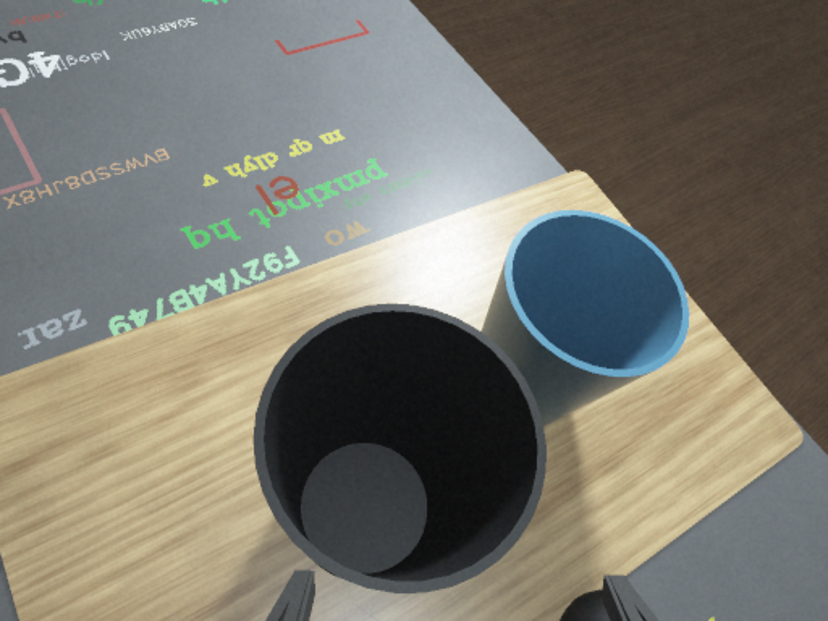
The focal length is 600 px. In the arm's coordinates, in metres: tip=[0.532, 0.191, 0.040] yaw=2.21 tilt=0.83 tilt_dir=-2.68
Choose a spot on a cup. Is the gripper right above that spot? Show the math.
Cup: at (400, 448)
Spot straight below the gripper: (379, 617)
Gap right in the picture ≈ 0.005 m
Gap up in the picture ≈ 0.071 m
Picture right, in the arm's axes = (cos(yaw), sin(yaw)) = (cos(2.21), sin(2.21)) = (-0.597, 0.803)
Picture up, in the arm's axes = (-sin(yaw), cos(yaw)) = (-0.803, -0.597)
Move = gap right × picture right + gap up × picture up = 0.005 × (-0.597, 0.803) + 0.071 × (-0.803, -0.597) = (-0.060, -0.038) m
Target = tip + move = (0.532, 0.191) + (-0.060, -0.038) = (0.472, 0.153) m
Distance to move = √((-0.060)² + (-0.038)²) = 0.071 m
Lined up (within 0.02 m)? 0.071 ≥ 0.02, so no
